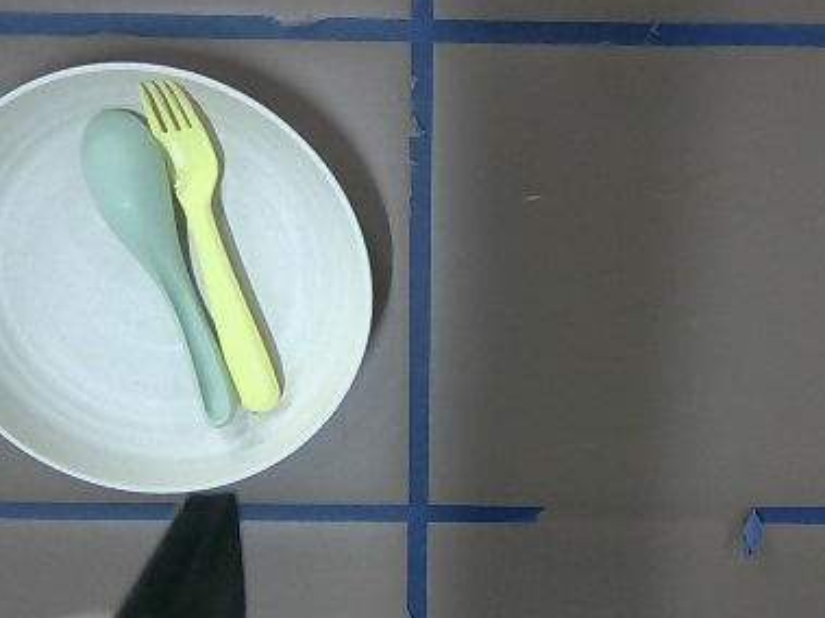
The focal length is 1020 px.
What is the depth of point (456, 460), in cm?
50.2
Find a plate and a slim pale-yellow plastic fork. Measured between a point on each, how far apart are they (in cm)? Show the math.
Plate: at (53, 334), depth ~ 47.2 cm
Slim pale-yellow plastic fork: at (175, 118), depth ~ 43.7 cm
Difference in the image plane ~ 11.6 cm
Depth difference = 47.2 - 43.7 = 3.5 cm
Distance = sqrt(difference in the image plane**2 + depth difference**2) = sqrt(11.6**2 + 3.5**2) = 12.1 cm
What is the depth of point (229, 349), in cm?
46.5
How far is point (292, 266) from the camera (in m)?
0.47
